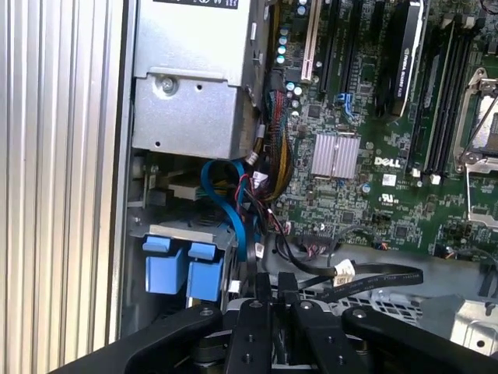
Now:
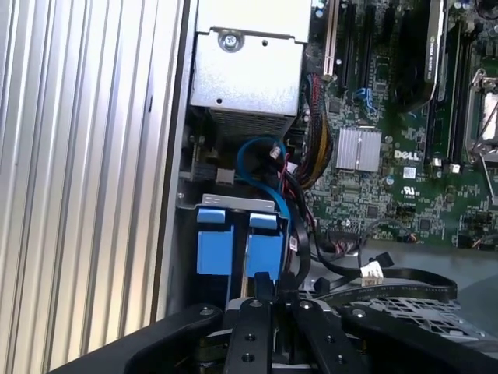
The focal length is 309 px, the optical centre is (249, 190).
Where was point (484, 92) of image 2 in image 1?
[481, 95]
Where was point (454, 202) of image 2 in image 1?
[435, 212]
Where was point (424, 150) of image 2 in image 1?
[407, 157]
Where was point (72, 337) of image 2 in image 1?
[80, 310]
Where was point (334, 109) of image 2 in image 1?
[314, 113]
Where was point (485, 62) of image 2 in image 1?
[486, 60]
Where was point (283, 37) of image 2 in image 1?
[217, 80]
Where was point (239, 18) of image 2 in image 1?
[174, 62]
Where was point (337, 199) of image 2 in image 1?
[312, 204]
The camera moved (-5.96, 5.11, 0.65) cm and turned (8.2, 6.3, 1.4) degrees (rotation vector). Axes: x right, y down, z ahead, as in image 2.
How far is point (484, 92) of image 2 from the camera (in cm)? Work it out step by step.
Same point in image 1: (481, 95)
Lens distortion: small
Without the rotation = (481, 95) rotated by (-8.2, -6.3, -1.4) degrees = (424, 142)
Parallax in x = 424 - 484 = -60 px
Pixels from centre = 424 - 249 = 175 px
Depth = (focal length * move right - pixels from centre * move ahead) / parallax = (309 * (-5.96) - 175 * 0.65) / (-60) = (-1841.64 - 113.75) / (-60) = -1955.39 / (-60) = 32.6 cm
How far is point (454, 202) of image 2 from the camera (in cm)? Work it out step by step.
Same point in image 1: (435, 212)
Lens distortion: small
Without the rotation = (435, 212) rotated by (-8.2, -6.3, -1.4) degrees = (395, 251)
Parallax in x = 395 - 454 = -59 px
Pixels from centre = 395 - 249 = 146 px
Depth = (focal length * move right - pixels from centre * move ahead) / parallax = (309 * (-5.96) - 146 * 0.65) / (-59) = (-1841.64 - 94.9) / (-59) = -1936.54 / (-59) = 32.8 cm
